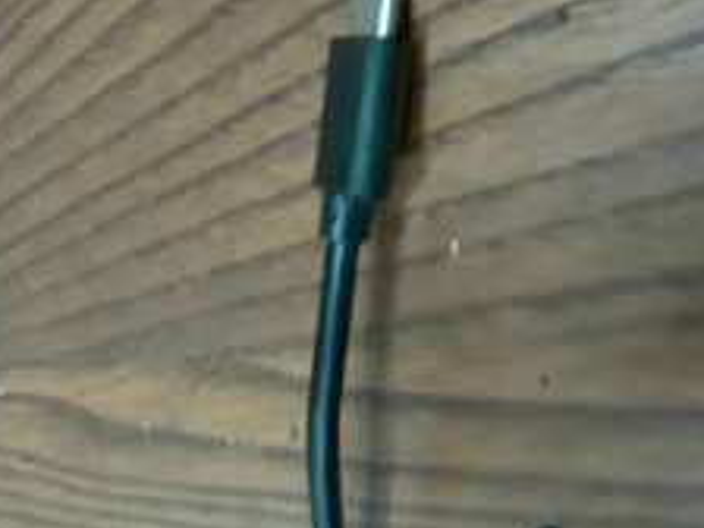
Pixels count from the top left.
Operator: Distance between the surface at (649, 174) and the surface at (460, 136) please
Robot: 2.4 centimeters
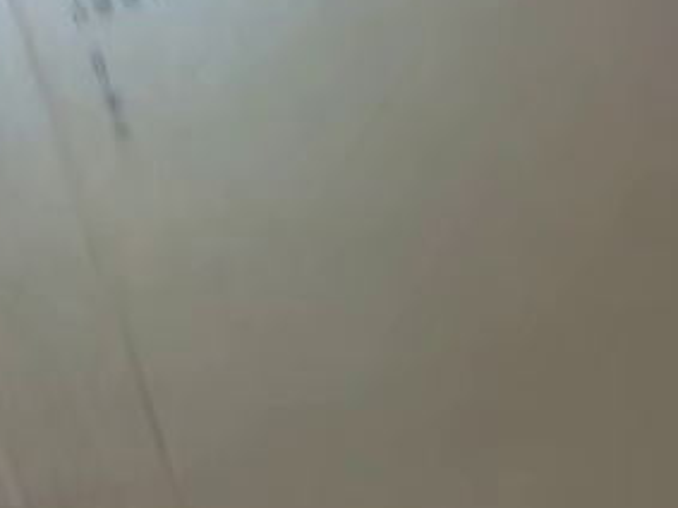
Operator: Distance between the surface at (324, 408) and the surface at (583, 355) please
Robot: 21.0 centimeters
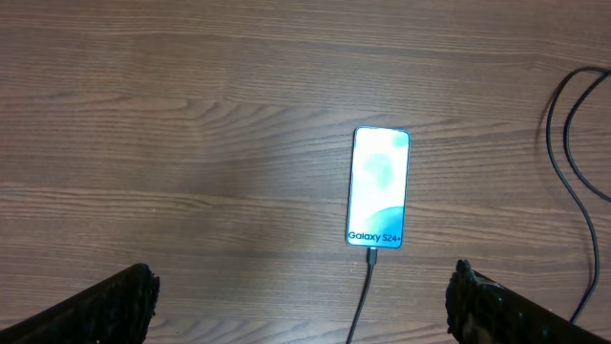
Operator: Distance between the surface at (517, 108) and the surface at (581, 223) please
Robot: 18.9 centimeters
